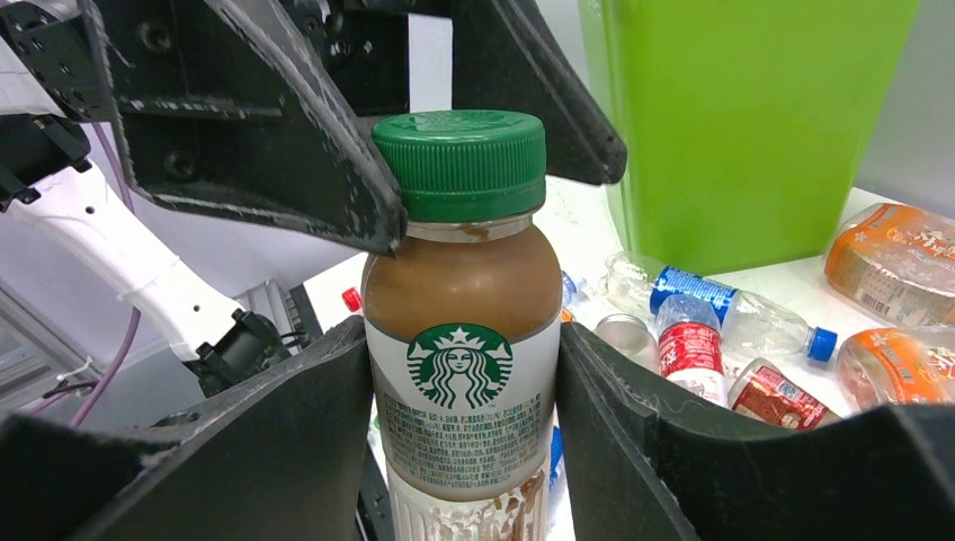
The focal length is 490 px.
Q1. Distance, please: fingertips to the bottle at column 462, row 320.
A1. Around 4.5 cm

